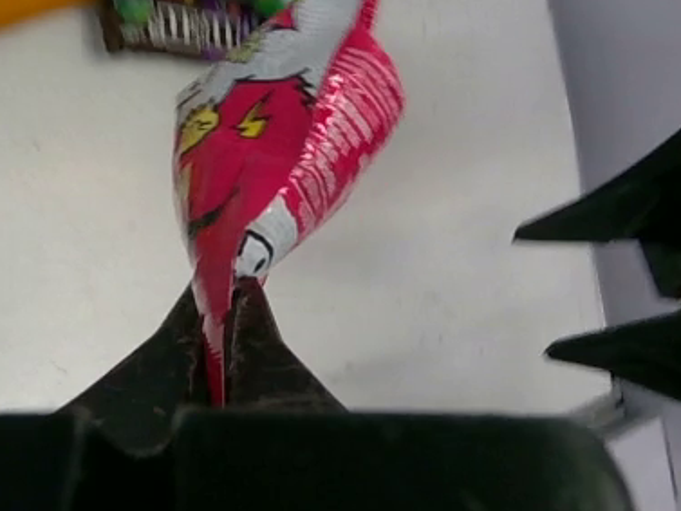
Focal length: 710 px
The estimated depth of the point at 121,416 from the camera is 0.08 metres.
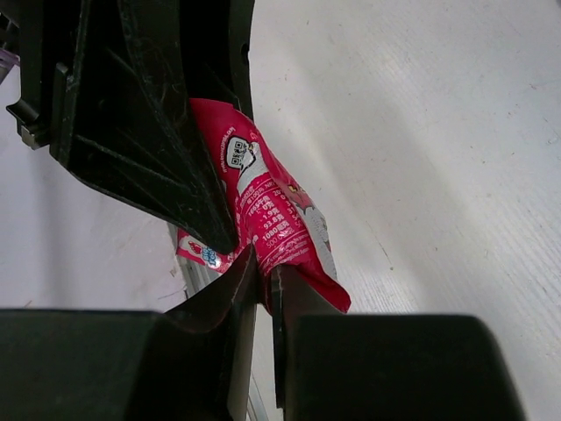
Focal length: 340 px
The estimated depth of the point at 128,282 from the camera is 0.42 metres.
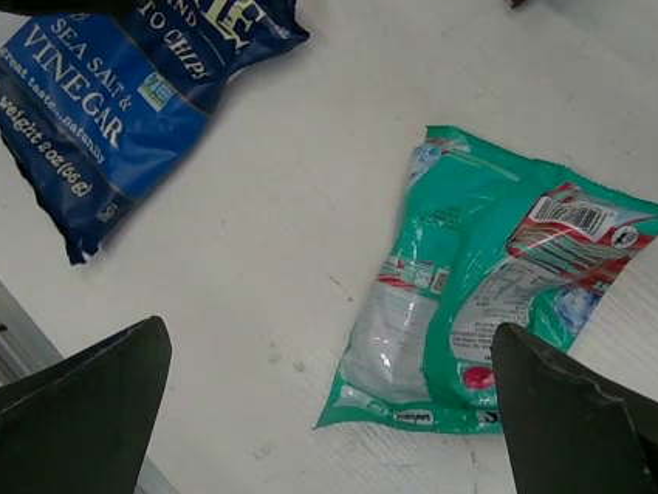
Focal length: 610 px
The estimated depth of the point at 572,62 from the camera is 0.32 metres.
